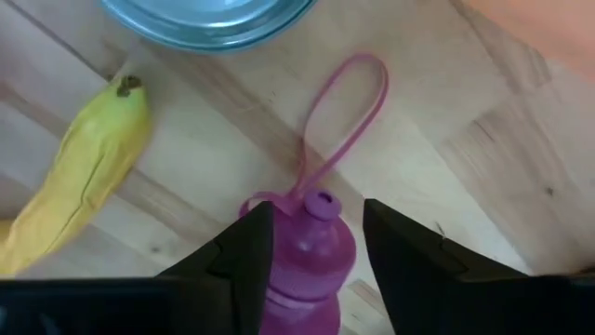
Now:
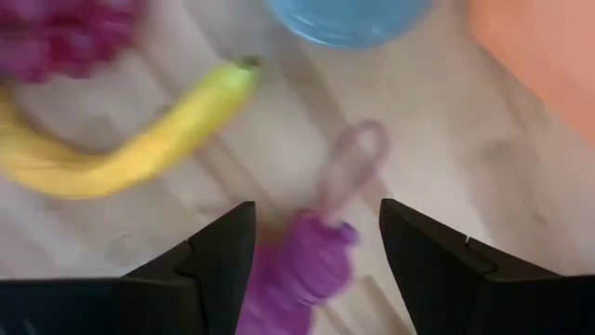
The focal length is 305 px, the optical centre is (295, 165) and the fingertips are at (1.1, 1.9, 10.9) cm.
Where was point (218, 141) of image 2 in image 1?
[138, 175]
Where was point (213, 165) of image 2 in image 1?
[144, 200]
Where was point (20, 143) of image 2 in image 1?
out of view
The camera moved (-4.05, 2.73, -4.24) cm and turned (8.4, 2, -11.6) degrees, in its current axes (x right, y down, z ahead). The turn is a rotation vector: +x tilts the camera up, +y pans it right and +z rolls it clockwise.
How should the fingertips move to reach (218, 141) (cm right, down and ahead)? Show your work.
Match in image 1: (138, 175)
Lens distortion: small
With the camera's turn undone = (138, 175) rotated by (-8.4, -2, 11.6) degrees = (120, 187)
Disparity in x = 120 - 218 = -98 px
Pixels from centre = 120 - 295 = -175 px
Depth = (focal length * move right - pixels from centre * move ahead) / disparity = (305 * (-4.05) - (-175) * (-4.24)) / (-98) = (-1235.25 - 742) / (-98) = -1977.25 / (-98) = 20.2 cm
Right of the camera = (x - centre x) * depth / focal length = (218 - 295) * 20.2 / 305 = -5.1 cm
Down from the camera = (y - centre y) * depth / focal length = (141 - 165) * 20.2 / 305 = -1.6 cm
Offset = (right, down, depth) - fingertips = (-5.1, -1.6, 20.2) - (1.1, 1.9, 10.9) = (-6.2, -3.5, 9.3) cm
Is that point where the fingertips would close? no
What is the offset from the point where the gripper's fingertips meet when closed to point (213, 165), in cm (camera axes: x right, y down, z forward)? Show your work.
Match in image 1: (144, 200)
Lens distortion: small
With the camera's turn undone = (144, 200) rotated by (-8.4, -2, 11.6) degrees = (118, 213)
Disparity in x = 118 - 213 = -95 px
Pixels from centre = 118 - 295 = -177 px
Depth = (focal length * move right - pixels from centre * move ahead) / disparity = (305 * (-4.05) - (-177) * (-4.24)) / (-95) = (-1235.25 - 750.48) / (-95) = -1985.73 / (-95) = 20.9 cm
Right of the camera = (x - centre x) * depth / focal length = (213 - 295) * 20.9 / 305 = -5.6 cm
Down from the camera = (y - centre y) * depth / focal length = (165 - 165) * 20.9 / 305 = 0.0 cm
Offset = (right, down, depth) - fingertips = (-5.6, 0.0, 20.9) - (1.1, 1.9, 10.9) = (-6.7, -1.9, 10.0) cm
Is that point where the fingertips would close? no
